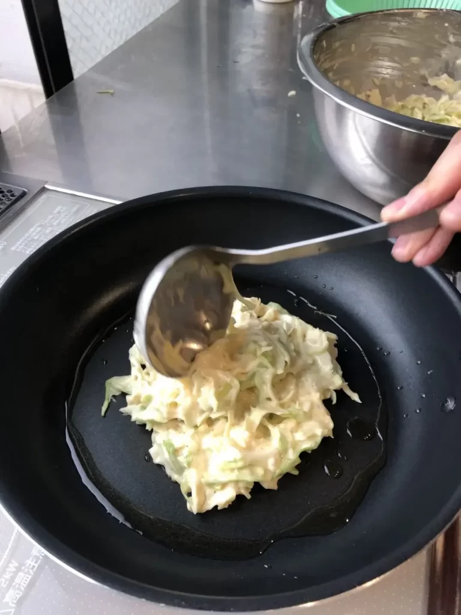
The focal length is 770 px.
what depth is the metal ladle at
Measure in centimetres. 47.0 cm.
